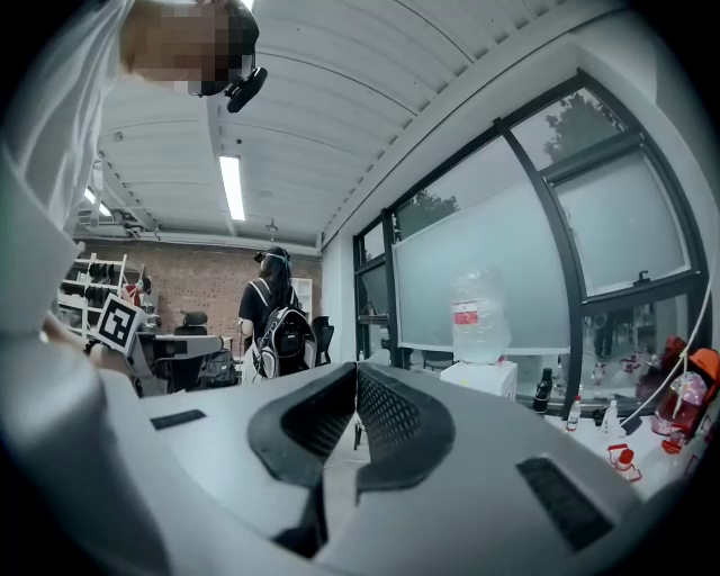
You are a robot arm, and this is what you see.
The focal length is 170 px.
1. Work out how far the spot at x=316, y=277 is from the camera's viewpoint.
3.754 m
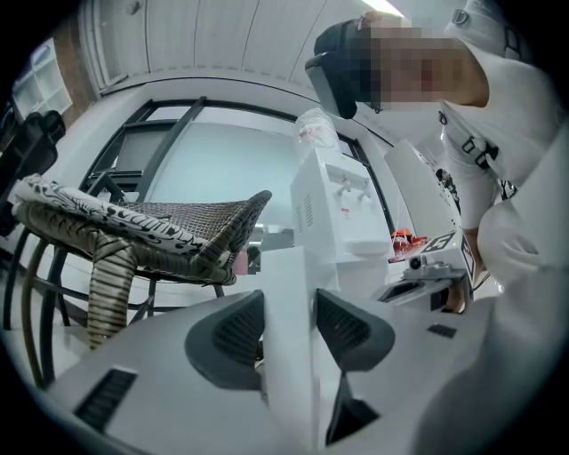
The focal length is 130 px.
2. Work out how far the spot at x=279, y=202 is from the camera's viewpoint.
1.147 m
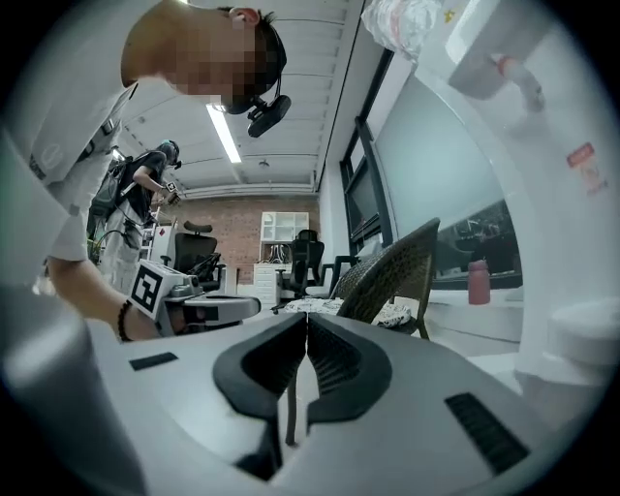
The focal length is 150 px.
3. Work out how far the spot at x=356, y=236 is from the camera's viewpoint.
1.962 m
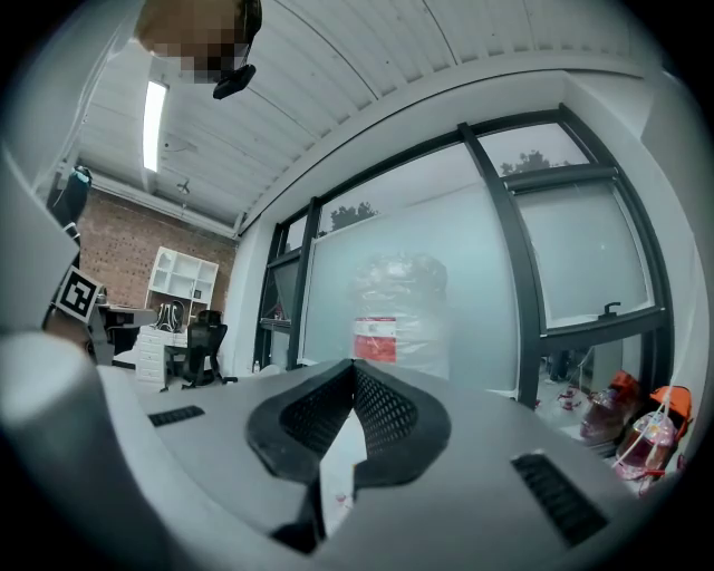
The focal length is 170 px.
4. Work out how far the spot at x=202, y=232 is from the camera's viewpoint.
2.358 m
